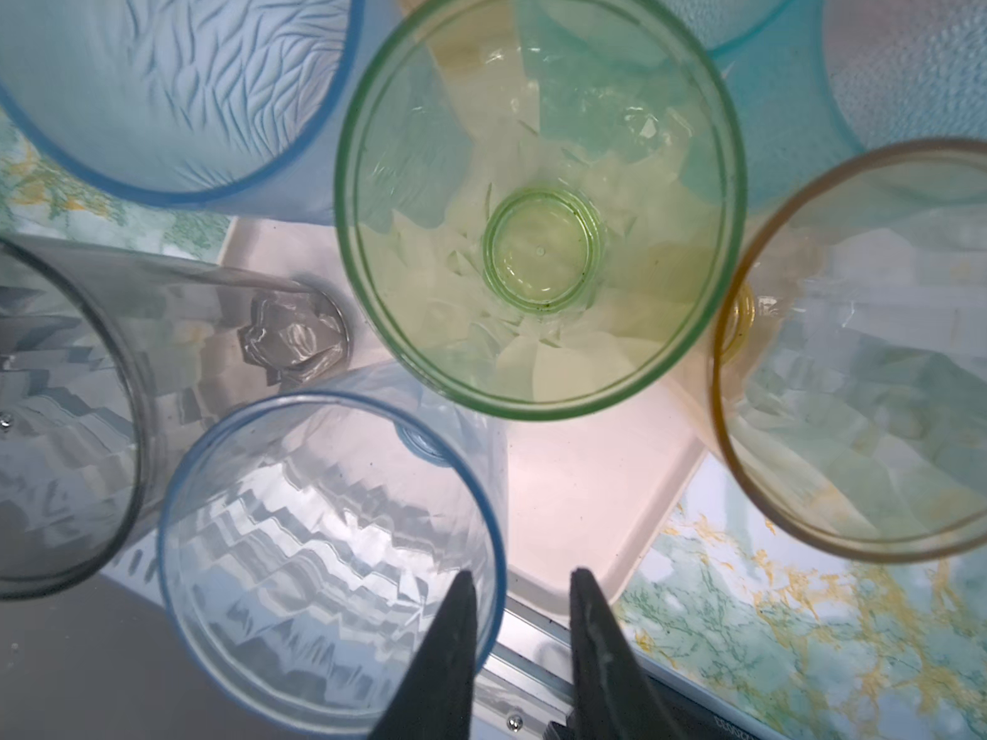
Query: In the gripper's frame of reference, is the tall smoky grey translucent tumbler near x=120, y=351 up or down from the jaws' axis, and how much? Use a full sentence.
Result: In the end effector's frame, the vertical correction needed to align with the tall smoky grey translucent tumbler near x=120, y=351 is 1.8 inches up.
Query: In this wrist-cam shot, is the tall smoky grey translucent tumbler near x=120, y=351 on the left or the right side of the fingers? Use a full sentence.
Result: For alignment with the tall smoky grey translucent tumbler near x=120, y=351, the direction of travel is left.
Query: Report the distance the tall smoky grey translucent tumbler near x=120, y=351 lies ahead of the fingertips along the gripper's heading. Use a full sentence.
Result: The forward distance from the fingertips along the approach axis to the tall smoky grey translucent tumbler near x=120, y=351 is 0.9 inches.
